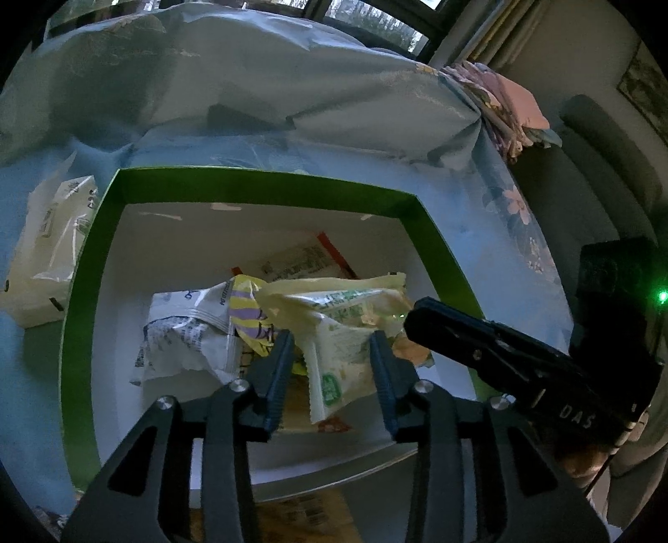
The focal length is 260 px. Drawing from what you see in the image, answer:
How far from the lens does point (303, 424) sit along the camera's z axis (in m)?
0.125

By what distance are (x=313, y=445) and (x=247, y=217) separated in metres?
0.178

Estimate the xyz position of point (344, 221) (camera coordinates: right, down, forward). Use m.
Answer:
(0.009, -0.049, 0.241)

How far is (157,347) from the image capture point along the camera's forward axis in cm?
10.9

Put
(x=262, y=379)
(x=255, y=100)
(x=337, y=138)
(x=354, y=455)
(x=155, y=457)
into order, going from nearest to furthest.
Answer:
(x=155, y=457), (x=262, y=379), (x=354, y=455), (x=255, y=100), (x=337, y=138)

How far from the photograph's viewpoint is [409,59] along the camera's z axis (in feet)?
1.218

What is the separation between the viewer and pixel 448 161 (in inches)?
19.49

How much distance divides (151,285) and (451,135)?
64.3 centimetres

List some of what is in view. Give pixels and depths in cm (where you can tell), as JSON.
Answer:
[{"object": "white bag", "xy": [188, 334], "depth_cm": 11.2}, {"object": "tissue pack", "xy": [50, 242]}, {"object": "green-rimmed box", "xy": [259, 183], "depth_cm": 18.1}, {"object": "pale green snack packet", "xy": [346, 334], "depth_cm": 11.7}]

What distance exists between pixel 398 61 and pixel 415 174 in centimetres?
24.4

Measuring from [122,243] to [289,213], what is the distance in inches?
5.53

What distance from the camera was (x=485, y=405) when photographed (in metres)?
0.066

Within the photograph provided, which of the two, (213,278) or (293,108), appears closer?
(213,278)

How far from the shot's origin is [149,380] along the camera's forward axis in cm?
12.3

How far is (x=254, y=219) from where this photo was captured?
20.1 centimetres

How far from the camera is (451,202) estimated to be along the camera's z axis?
16.47 inches

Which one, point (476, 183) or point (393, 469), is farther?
point (476, 183)

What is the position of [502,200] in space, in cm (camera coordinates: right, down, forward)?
(40.8, -17.8, 51.3)
